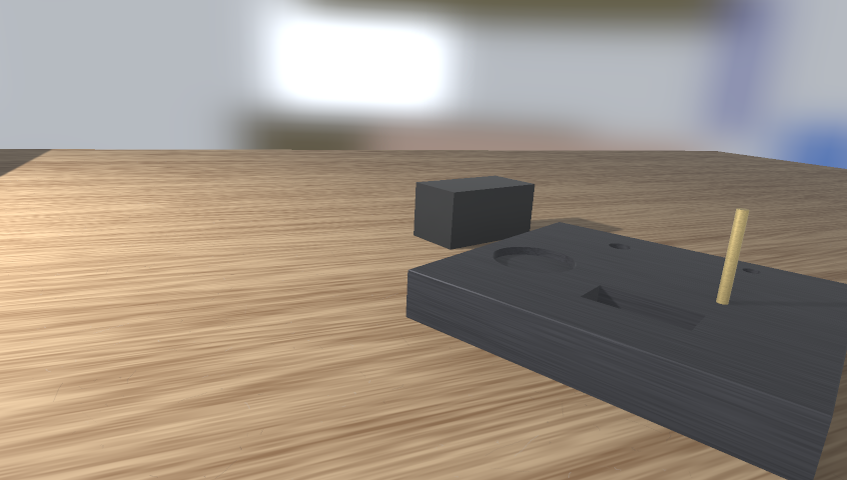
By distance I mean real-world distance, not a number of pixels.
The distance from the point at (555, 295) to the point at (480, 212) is 19.1 centimeters.
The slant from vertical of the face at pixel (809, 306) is 90°.
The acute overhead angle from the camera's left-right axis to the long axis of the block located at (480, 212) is 38°.
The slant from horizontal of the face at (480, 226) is 90°.
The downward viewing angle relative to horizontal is 16°.
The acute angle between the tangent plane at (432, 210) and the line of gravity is 0°.
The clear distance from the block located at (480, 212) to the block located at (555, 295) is 5.7 centimeters.
